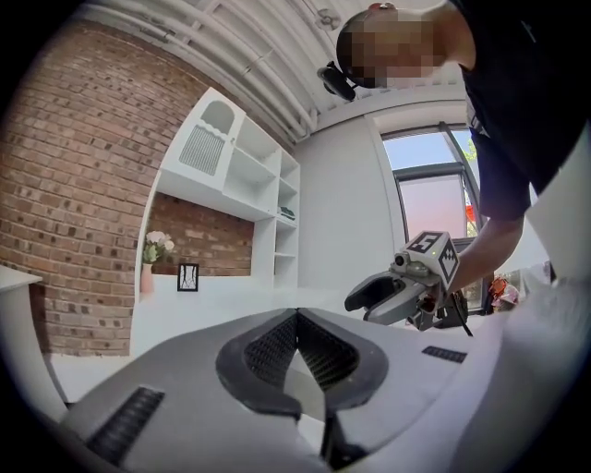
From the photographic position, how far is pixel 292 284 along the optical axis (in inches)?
45.18

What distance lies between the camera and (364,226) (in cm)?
122.5

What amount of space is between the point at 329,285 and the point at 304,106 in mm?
2324

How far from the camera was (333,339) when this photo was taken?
67 millimetres

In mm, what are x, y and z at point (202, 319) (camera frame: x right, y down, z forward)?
(-547, 482, 644)

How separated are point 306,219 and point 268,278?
2.804 feet

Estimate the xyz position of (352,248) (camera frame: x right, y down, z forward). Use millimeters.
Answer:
(510, 113, 1245)

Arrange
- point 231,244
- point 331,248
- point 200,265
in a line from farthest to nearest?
point 331,248, point 231,244, point 200,265

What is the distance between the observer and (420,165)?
48.07 inches

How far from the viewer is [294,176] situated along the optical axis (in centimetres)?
135.8

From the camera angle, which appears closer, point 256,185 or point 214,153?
point 214,153

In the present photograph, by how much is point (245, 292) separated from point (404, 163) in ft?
7.231

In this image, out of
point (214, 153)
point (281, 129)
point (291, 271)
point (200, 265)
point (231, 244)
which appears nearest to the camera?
point (214, 153)

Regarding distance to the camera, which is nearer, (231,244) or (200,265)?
(200,265)

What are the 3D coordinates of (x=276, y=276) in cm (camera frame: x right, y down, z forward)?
(-19.0, 37.2, 123.4)

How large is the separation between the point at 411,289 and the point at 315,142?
213.1cm

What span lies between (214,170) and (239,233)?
0.574 m

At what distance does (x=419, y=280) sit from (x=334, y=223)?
4.097 feet

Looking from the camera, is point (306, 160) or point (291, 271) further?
point (306, 160)

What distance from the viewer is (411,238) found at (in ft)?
4.180

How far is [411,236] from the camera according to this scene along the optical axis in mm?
1278

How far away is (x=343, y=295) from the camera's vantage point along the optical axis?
119.8 centimetres

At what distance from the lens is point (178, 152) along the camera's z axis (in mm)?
450
